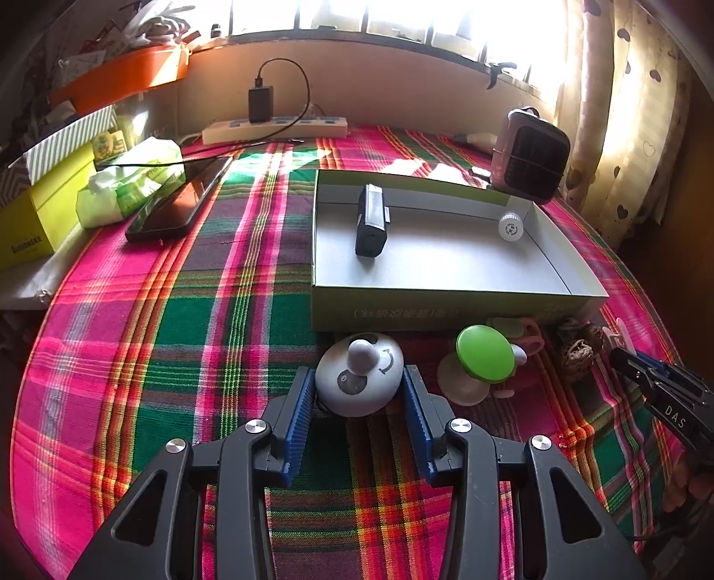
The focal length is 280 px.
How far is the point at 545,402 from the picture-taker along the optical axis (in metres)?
0.14

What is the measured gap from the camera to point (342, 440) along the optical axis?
11.6cm

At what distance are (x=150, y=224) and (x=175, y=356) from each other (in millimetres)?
147

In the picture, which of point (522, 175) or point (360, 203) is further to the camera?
point (522, 175)

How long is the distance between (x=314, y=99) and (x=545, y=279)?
533 millimetres

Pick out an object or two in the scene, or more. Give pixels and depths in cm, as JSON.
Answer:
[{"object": "phone", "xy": [178, 200], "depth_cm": 22.7}, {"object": "open cardboard box", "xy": [446, 307], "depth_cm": 14.1}, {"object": "small white cylinder", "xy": [510, 227], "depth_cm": 23.3}, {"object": "knob", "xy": [363, 354], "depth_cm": 10.8}]

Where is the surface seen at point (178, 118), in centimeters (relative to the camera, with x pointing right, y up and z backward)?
(-37.8, 39.2, -39.0)

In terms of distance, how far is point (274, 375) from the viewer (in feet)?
0.43

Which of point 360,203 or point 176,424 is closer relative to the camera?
point 176,424

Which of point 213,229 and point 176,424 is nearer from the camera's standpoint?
point 176,424

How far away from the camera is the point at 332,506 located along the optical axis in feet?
0.31

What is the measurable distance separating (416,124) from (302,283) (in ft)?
1.76

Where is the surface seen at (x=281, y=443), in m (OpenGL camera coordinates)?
(-0.022, -0.042, -0.072)

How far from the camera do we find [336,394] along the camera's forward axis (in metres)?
0.11

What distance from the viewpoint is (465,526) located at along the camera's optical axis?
0.134ft

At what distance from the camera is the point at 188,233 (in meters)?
0.20

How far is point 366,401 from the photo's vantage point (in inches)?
4.14

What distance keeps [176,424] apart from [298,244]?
148 mm
